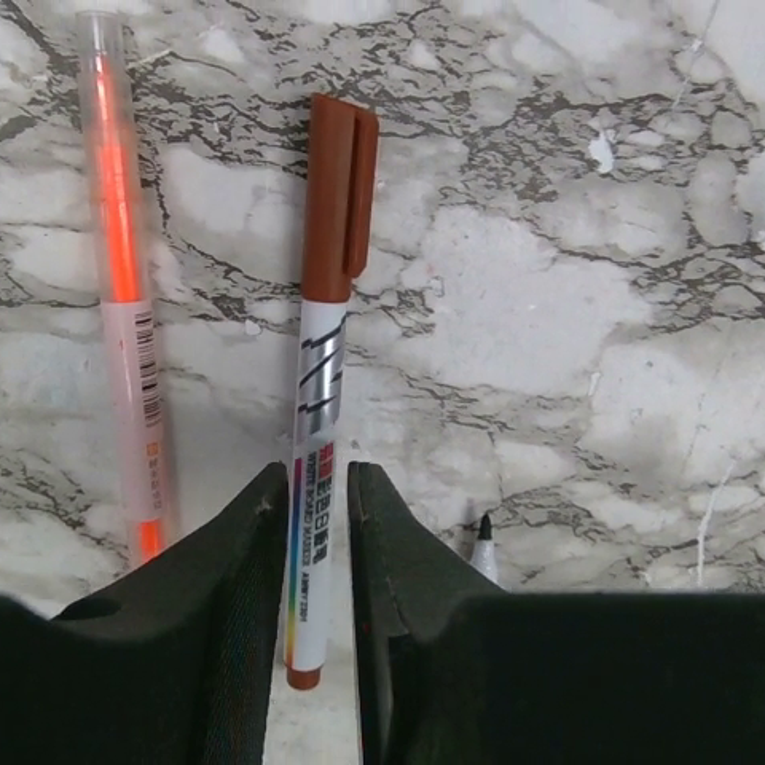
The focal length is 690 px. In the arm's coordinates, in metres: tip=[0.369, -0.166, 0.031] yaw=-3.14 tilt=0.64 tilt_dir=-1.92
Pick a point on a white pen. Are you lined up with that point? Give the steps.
White pen: at (322, 397)
Spot straight below the gripper: (310, 463)
Gap right in the picture ≈ 0.002 m
Gap up in the picture ≈ 0.016 m
Picture right, in the arm's axes = (cos(yaw), sin(yaw)) = (cos(-3.14), sin(-3.14)) = (-1.000, -0.002)
Picture up, in the arm's axes = (-sin(yaw), cos(yaw)) = (0.002, -1.000)
Move = gap right × picture right + gap up × picture up = 0.002 × (-1.000, -0.002) + 0.016 × (0.002, -1.000) = (-0.002, -0.016) m
New position = tip + move = (0.369, -0.166) + (-0.002, -0.016) = (0.367, -0.182) m
Length of the move = √((-0.002)² + (-0.016)²) = 0.016 m
Lined up (within 0.02 m)? 0.016 < 0.02, so yes
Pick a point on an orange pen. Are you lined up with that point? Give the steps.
Orange pen: at (121, 271)
Spot straight below the gripper: (310, 463)
Gap right in the picture ≈ -0.038 m
Gap up in the picture ≈ 0.044 m
Picture right, in the arm's axes = (cos(yaw), sin(yaw)) = (cos(-3.14), sin(-3.14)) = (-1.000, -0.002)
Picture up, in the arm's axes = (-sin(yaw), cos(yaw)) = (0.002, -1.000)
Move = gap right × picture right + gap up × picture up = -0.038 × (-1.000, -0.002) + 0.044 × (0.002, -1.000) = (0.038, -0.044) m
New position = tip + move = (0.369, -0.166) + (0.038, -0.044) = (0.407, -0.210) m
Length of the move = √(0.038² + (-0.044)²) = 0.058 m
Lined up (within 0.02 m)? 0.058 ≥ 0.02, so no
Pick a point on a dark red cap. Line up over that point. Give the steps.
Dark red cap: at (341, 192)
Spot straight below the gripper: (310, 463)
Gap right in the picture ≈ 0.006 m
Gap up in the picture ≈ 0.059 m
Picture right, in the arm's axes = (cos(yaw), sin(yaw)) = (cos(-3.14), sin(-3.14)) = (-1.000, -0.002)
Picture up, in the arm's axes = (-sin(yaw), cos(yaw)) = (0.002, -1.000)
Move = gap right × picture right + gap up × picture up = 0.006 × (-1.000, -0.002) + 0.059 × (0.002, -1.000) = (-0.006, -0.059) m
New position = tip + move = (0.369, -0.166) + (-0.006, -0.059) = (0.363, -0.225) m
Length of the move = √((-0.006)² + (-0.059)²) = 0.059 m
Lined up to begin with (within 0.02 m)? 0.059 ≥ 0.02, so no
